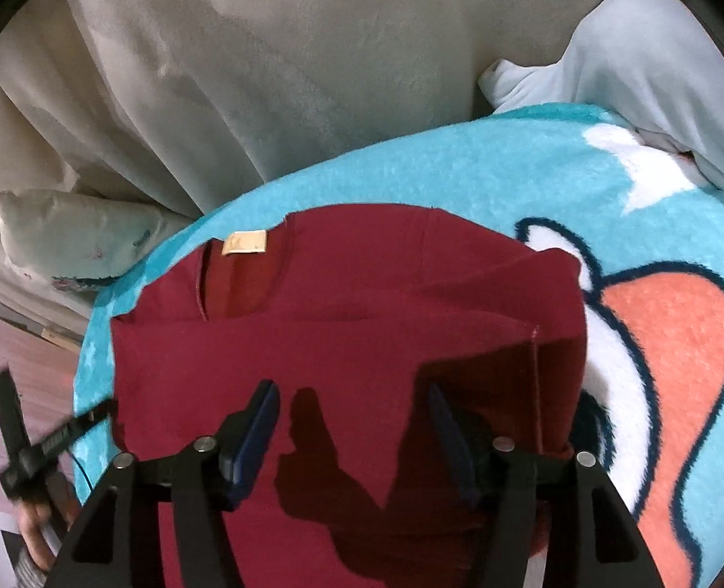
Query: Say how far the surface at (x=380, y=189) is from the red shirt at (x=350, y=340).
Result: Looks like 11cm.
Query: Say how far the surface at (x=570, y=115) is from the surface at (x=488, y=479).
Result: Looks like 24cm.
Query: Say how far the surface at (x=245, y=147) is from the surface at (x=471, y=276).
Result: Looks like 27cm.
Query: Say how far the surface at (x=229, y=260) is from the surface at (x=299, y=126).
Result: Looks like 15cm.
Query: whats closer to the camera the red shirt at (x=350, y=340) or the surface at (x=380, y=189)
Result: The red shirt at (x=350, y=340) sits closer.
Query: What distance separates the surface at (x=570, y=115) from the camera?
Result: Looks like 16cm.
